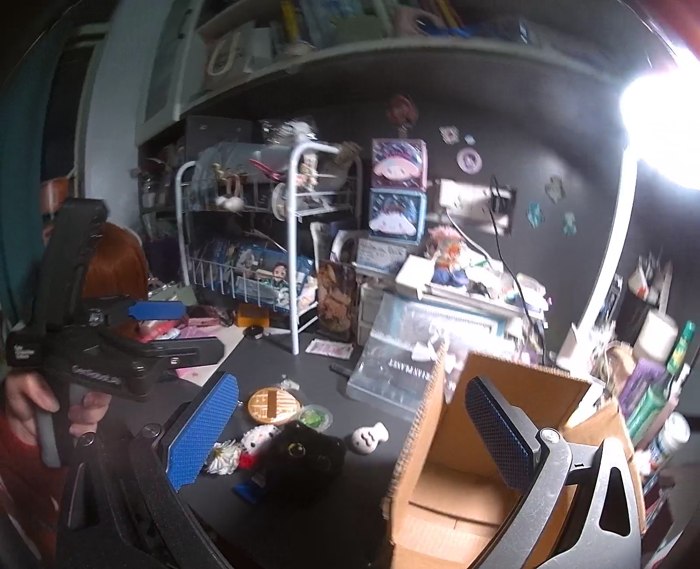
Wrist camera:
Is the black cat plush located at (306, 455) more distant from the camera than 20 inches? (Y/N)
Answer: N
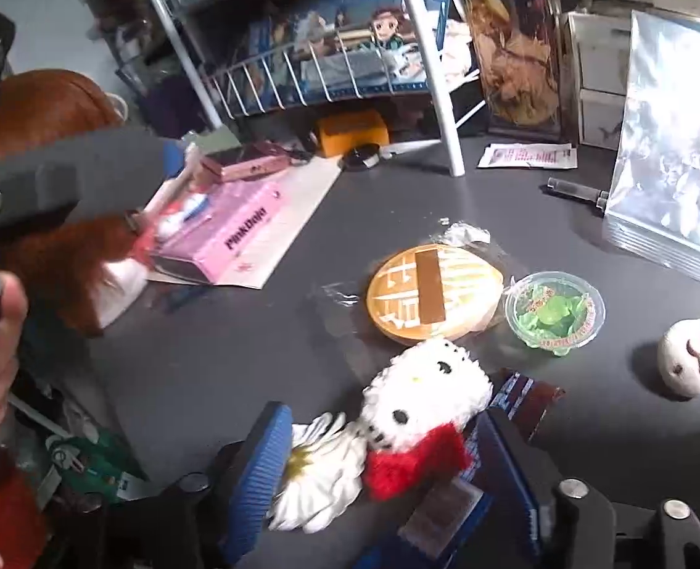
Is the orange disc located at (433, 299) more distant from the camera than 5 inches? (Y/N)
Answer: Y
